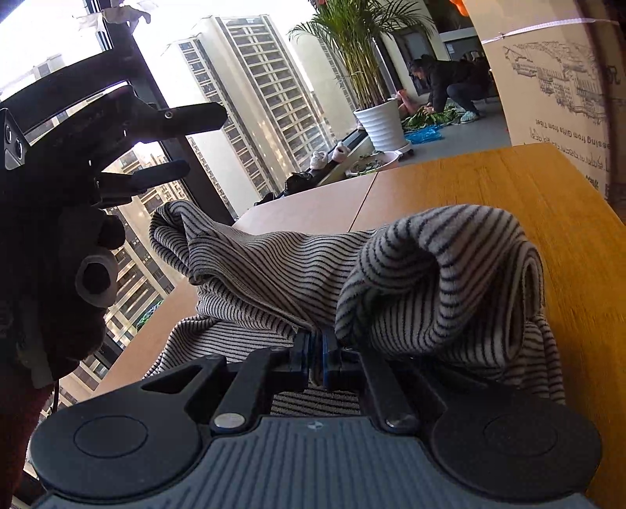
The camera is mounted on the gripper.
The wooden table located at (528, 196) vs the spot at pixel (386, 390): is the first one farther from the camera? Return a boolean.
true

Work out whether the spot at pixel (152, 137) or the spot at pixel (408, 141) is the more distant one.
spot at pixel (408, 141)

Quick one: the spot at pixel (157, 414) or the spot at pixel (439, 112), which is farther out from the camera?
spot at pixel (439, 112)

What's the as-the-crow-flies distance from the spot at pixel (157, 414) to the wooden table located at (528, 196) (cm)? Number only.
30.1

How far is the spot at pixel (316, 197) from where the picture was taken (cm)? Number only.
42.9

depth of the spot at pixel (142, 119)
(in cm) Number only.
11.3

Compute the norm of the vector from the spot at pixel (152, 137) to the spot at pixel (408, 141). (in cm) Number only.
215.8

Checking: how far is the spot at pixel (439, 112) from the spot at pixel (386, 390) (cm)? Number only.
286.7

